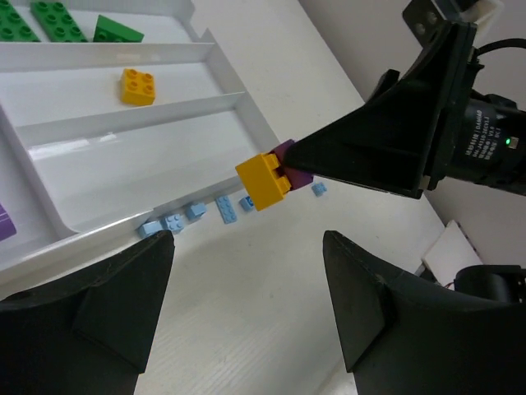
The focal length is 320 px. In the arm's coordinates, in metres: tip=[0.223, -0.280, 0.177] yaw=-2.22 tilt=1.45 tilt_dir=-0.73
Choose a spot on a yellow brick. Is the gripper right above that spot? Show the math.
Yellow brick: at (263, 181)
Spot straight below the gripper: (151, 308)
Offset right in the image ≈ 0.019 m
Offset up in the image ≈ 0.050 m
Image right, in the arm's axes = (cos(yaw), sin(yaw)) = (cos(-2.22), sin(-2.22)) = (-0.605, -0.797)
Image up, in the arm's axes = (-sin(yaw), cos(yaw)) = (0.797, -0.605)
Move = offset right × image right + offset up × image up = 0.019 × (-0.605, -0.797) + 0.050 × (0.797, -0.605) = (0.028, -0.045) m
Goal = tip + move = (0.223, -0.280) + (0.028, -0.045) = (0.251, -0.325) m
Distance to move = √(0.028² + (-0.045)²) = 0.053 m
Lined up (within 0.02 m)? 0.053 ≥ 0.02, so no
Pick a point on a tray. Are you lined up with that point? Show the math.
Tray: at (123, 164)
Spot straight below the gripper: (151, 308)
Offset right in the image ≈ -0.052 m
Offset up in the image ≈ 0.131 m
Image right, in the arm's axes = (cos(yaw), sin(yaw)) = (cos(-2.22), sin(-2.22)) = (-0.605, -0.797)
Image up, in the arm's axes = (-sin(yaw), cos(yaw)) = (0.797, -0.605)
Move = offset right × image right + offset up × image up = -0.052 × (-0.605, -0.797) + 0.131 × (0.797, -0.605) = (0.136, -0.038) m
Goal = tip + move = (0.223, -0.280) + (0.136, -0.038) = (0.359, -0.318) m
Distance to move = √(0.136² + (-0.038)²) = 0.141 m
Lined up (within 0.02 m)? 0.141 ≥ 0.02, so no
